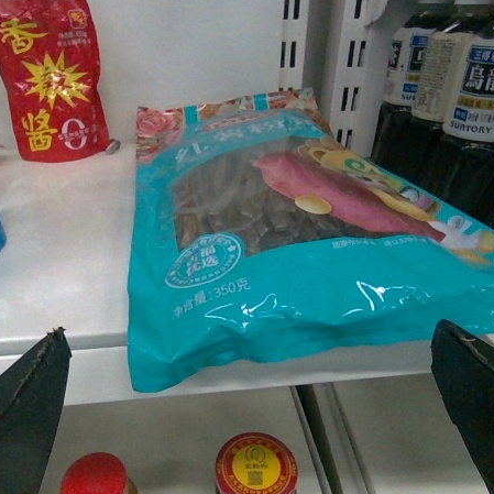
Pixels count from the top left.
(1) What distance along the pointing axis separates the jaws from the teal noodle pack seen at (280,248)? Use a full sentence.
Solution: Ignoring sideways offset, the teal noodle pack seen at (280,248) is ahead of the fingertips along the gripper's axis by 115 mm.
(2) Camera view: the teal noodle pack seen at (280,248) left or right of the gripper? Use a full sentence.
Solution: With the gripper as reference, the teal noodle pack seen at (280,248) sits to the right.
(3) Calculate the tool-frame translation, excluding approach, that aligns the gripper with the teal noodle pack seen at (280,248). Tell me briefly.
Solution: It's 29 mm to the right and 40 mm down.
